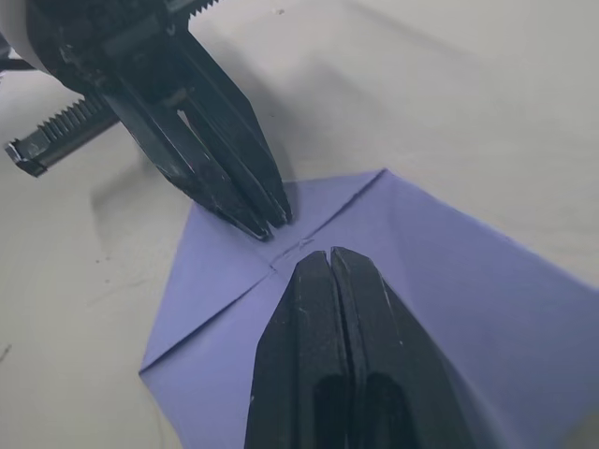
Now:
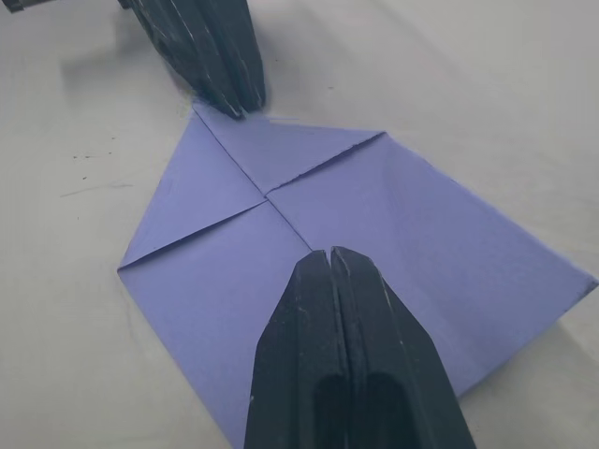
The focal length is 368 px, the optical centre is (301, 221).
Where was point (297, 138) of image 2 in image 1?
[299, 196]
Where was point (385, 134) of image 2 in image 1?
[385, 171]
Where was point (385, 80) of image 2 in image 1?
[381, 109]
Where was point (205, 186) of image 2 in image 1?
[218, 266]
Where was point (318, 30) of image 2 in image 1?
[308, 72]
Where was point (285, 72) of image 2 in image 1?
[281, 126]
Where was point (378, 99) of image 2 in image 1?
[376, 132]
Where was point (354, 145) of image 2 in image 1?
[356, 191]
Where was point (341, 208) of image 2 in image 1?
hidden
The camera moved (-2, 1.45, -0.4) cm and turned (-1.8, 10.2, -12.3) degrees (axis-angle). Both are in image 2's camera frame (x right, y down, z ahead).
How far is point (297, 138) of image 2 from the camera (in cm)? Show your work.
Same point in image 1: (299, 196)
Lens distortion: small
With the camera's turn undone = (299, 196) rotated by (1.8, -10.2, 12.3) degrees = (240, 177)
Shift in x = 240 - 297 = -57 px
Pixels from centre = 240 - 301 = -61 px
Depth = (focal length * move right - pixels from centre * move ahead) / shift = (368 * (-2) - (-61) * (-0.4)) / (-57) = (-736 - 24.4) / (-57) = -760.4 / (-57) = 13.3 cm
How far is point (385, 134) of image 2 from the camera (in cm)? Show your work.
Same point in image 1: (385, 171)
Lens distortion: small
With the camera's turn undone = (385, 171) rotated by (1.8, -10.2, 12.3) degrees = (328, 172)
Shift in x = 328 - 385 = -57 px
Pixels from centre = 328 - 301 = 27 px
Depth = (focal length * move right - pixels from centre * move ahead) / shift = (368 * (-2) - 27 * (-0.4)) / (-57) = (-736 - (-10.8)) / (-57) = -725.2 / (-57) = 12.7 cm
